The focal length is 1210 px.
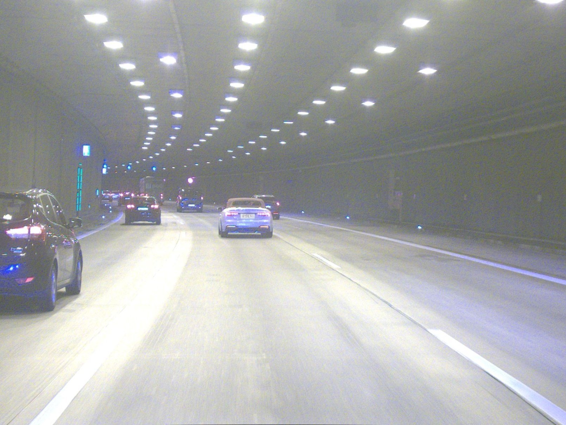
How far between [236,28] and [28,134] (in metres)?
13.1

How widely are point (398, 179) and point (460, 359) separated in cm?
5392

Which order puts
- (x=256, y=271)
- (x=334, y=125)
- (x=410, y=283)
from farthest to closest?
(x=334, y=125)
(x=256, y=271)
(x=410, y=283)

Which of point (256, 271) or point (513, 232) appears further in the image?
point (513, 232)

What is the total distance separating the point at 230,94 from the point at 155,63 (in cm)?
986

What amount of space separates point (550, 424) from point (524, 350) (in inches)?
150

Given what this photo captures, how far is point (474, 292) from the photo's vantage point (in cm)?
1911

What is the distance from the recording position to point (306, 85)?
39058 millimetres

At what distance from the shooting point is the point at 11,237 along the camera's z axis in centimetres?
1386

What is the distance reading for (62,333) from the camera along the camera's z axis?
13.3m

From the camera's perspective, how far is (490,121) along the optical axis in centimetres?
4440

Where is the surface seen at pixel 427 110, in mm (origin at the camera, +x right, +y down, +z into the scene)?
(5688, -3981, 47910)

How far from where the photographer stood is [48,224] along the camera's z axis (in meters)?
13.9

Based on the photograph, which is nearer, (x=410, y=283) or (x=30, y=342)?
(x=30, y=342)

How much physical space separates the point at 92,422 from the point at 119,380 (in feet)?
5.88

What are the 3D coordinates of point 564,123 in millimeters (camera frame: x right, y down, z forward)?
(8071, -2552, 34955)

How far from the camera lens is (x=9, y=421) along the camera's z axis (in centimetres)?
816

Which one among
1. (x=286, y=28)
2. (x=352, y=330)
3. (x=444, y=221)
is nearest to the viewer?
(x=352, y=330)

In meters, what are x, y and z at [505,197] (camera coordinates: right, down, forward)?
(7.84, -0.54, 42.88)

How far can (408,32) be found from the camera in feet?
84.8

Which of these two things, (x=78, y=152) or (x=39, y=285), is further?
(x=78, y=152)

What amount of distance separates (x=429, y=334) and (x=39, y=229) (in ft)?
15.1

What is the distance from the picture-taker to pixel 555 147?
36.9 meters
